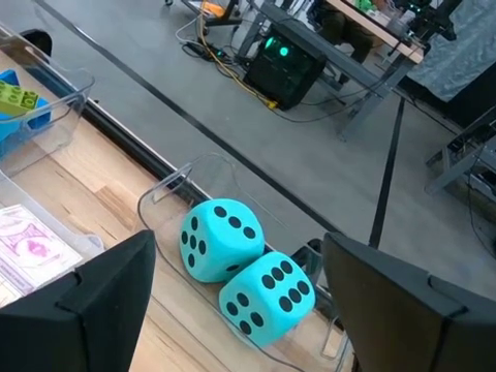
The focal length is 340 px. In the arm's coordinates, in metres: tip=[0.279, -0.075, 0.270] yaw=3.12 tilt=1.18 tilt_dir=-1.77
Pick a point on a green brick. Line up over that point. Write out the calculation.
Green brick: at (7, 95)
Spot straight below the gripper: below the image
Gap right in the image ≈ -0.179 m
Gap up in the image ≈ 0.276 m
Image right, in the arm's axes = (cos(yaw), sin(yaw)) = (cos(3.12), sin(3.12)) = (-1.000, 0.022)
Image up, in the arm's axes = (-sin(yaw), cos(yaw)) = (-0.022, -1.000)
Move = gap right × image right + gap up × image up = -0.179 × (-1.000, 0.022) + 0.276 × (-0.022, -1.000) = (0.173, -0.280) m
New position = tip + move = (0.279, -0.075) + (0.173, -0.280) = (0.452, -0.355) m
Distance to move = √(0.173² + (-0.280)²) = 0.329 m
Lined up before moving (within 0.02 m)? 0.329 ≥ 0.02, so no
